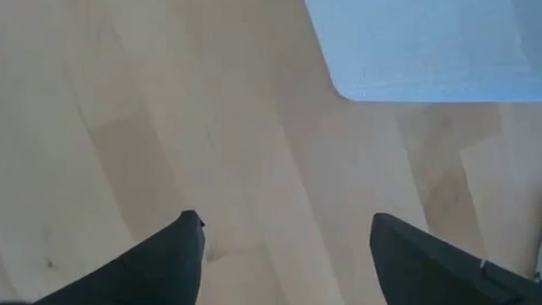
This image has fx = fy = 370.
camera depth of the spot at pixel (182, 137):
282 mm
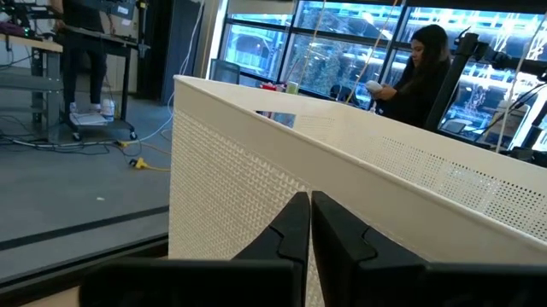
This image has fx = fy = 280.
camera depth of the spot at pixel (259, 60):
4285 mm
